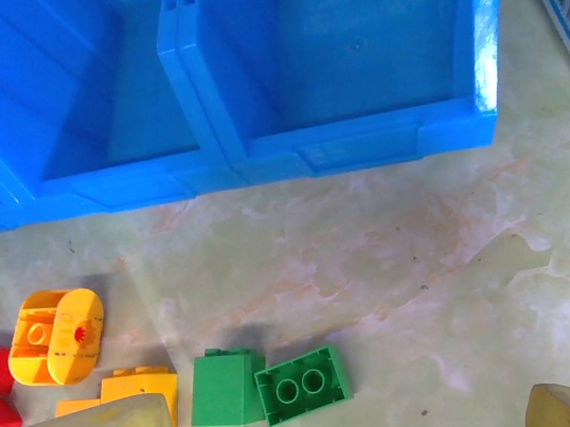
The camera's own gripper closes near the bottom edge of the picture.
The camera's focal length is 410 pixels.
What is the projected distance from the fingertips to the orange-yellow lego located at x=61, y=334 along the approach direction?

Still 5.7 in.

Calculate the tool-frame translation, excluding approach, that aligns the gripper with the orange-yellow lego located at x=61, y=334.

You'd move 7.0 in left and 3.4 in down.

